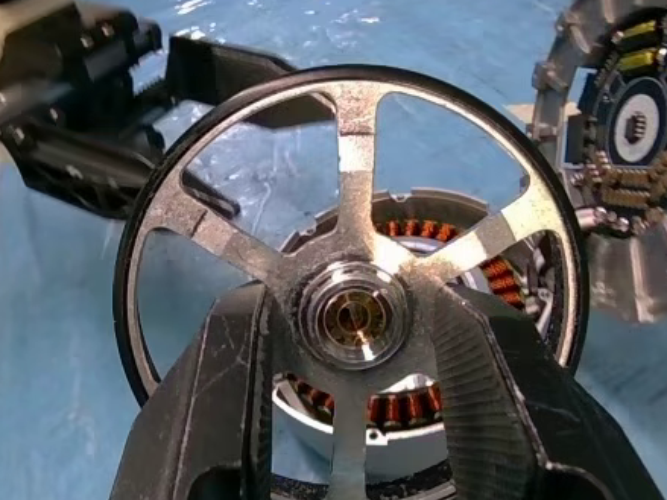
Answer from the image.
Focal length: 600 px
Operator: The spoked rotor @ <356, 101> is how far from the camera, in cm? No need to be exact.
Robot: About 10 cm.
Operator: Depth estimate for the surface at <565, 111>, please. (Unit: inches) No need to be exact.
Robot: Somewhere near 7 in.
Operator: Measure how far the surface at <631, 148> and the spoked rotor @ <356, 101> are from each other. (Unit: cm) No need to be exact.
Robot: My estimate is 9 cm.
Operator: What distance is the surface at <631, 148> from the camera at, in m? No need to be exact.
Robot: That's 0.15 m.
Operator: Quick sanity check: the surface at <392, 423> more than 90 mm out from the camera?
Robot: yep
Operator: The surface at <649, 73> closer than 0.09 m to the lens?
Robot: nope
